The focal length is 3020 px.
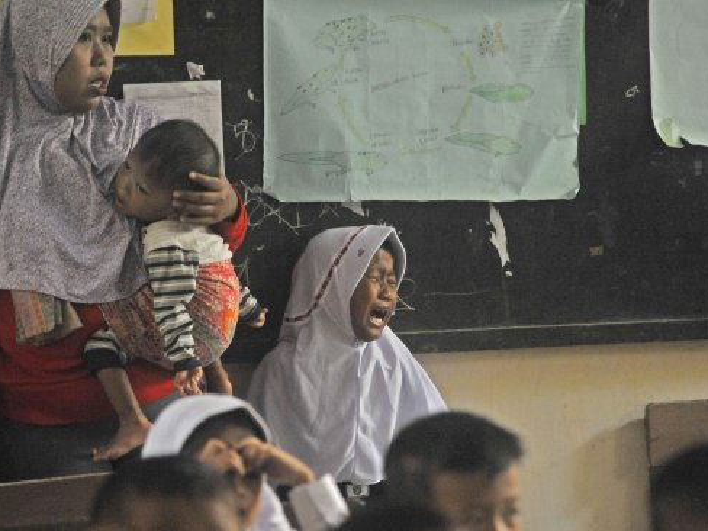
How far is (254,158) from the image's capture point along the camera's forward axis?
287 inches

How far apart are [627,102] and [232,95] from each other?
3.62 feet

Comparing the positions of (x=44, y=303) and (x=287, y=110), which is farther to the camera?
(x=287, y=110)

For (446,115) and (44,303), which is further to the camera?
(446,115)

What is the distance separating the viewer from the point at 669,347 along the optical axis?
7914 millimetres

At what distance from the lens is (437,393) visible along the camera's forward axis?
736cm

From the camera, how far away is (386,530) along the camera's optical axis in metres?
3.91

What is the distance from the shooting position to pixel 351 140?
7411 mm

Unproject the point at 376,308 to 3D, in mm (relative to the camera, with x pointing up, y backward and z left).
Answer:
(-101, -7138, -53)

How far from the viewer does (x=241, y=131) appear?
727cm

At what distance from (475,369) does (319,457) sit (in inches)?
28.4

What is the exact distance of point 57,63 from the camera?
5932 mm

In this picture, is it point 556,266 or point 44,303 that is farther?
point 556,266

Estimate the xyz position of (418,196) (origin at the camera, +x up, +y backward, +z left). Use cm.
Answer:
(17, -750, -16)

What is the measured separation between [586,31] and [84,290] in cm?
215

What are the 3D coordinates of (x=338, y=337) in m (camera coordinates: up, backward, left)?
(-0.17, -7.22, 0.04)

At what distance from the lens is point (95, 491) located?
5.10 meters

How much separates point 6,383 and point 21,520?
104 cm

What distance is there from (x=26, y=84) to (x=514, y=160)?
189 centimetres

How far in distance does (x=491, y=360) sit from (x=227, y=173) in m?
0.92

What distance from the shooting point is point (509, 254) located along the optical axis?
25.1ft
